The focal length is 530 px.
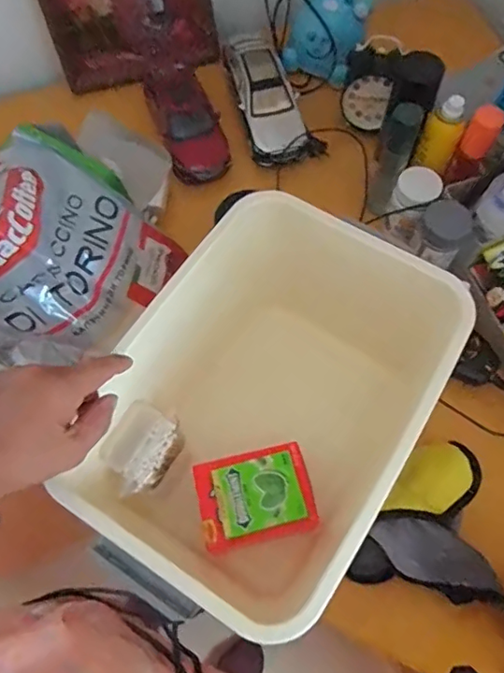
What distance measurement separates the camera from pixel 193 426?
0.60 metres

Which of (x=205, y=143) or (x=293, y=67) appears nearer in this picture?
(x=205, y=143)

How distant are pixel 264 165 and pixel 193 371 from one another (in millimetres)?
298

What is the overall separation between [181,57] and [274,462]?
0.63m

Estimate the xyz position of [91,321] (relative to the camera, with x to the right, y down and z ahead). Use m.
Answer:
(-0.143, -0.014, 0.477)

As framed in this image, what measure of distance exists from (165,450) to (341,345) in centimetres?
21.1

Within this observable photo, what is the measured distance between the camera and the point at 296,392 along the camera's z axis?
58.0 cm

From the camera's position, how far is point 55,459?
0.34 meters

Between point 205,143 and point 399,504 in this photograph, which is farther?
point 205,143

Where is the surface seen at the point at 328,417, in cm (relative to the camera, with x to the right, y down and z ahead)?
(8.2, 8.7, 56.8)

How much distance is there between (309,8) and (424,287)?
1.532 ft

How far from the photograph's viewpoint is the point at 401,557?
488 mm

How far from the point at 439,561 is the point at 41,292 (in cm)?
43.3

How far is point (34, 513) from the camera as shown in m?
0.59

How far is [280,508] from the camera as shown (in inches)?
18.97

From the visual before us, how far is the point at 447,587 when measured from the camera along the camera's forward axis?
0.49m

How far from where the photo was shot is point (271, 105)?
0.70 meters

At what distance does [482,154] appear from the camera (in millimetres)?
581

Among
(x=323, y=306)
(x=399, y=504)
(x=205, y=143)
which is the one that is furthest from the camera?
(x=205, y=143)

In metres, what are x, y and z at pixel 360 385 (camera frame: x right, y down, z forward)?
(0.114, 0.052, 0.556)

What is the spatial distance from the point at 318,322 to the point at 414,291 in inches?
4.10

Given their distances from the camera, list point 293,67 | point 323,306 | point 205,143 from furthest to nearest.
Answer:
point 293,67, point 205,143, point 323,306

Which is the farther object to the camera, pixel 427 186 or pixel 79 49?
pixel 79 49
